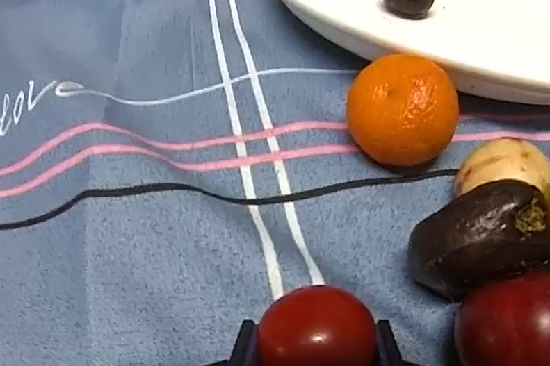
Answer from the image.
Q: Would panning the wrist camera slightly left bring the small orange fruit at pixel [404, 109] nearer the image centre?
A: no
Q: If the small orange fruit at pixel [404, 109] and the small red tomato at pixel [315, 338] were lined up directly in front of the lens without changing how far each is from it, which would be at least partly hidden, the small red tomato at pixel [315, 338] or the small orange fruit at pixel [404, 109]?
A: the small orange fruit
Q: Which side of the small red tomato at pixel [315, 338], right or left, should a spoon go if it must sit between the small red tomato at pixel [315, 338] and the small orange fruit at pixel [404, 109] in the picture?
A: right
